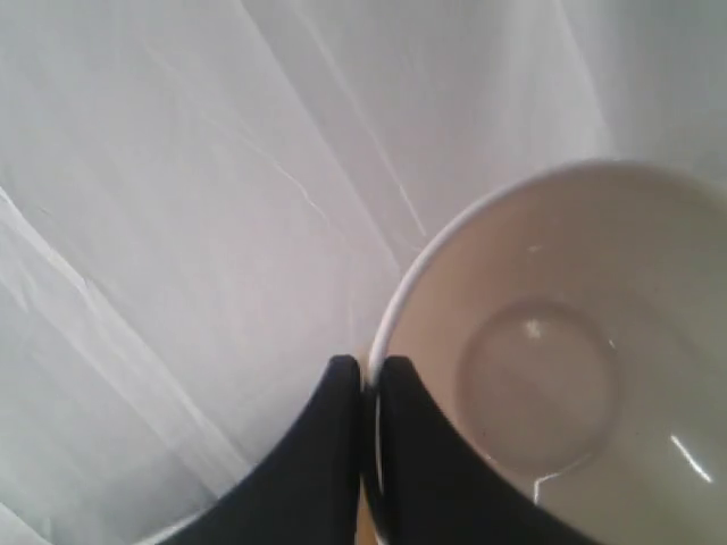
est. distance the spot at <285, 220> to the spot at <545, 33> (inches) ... 12.2
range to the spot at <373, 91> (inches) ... 21.0
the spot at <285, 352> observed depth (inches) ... 25.2
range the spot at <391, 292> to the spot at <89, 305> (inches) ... 12.6
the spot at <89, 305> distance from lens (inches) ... 23.0
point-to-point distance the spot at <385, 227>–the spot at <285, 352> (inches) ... 7.4
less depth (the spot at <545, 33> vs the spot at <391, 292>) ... spot at <545, 33>
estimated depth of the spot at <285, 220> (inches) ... 22.6
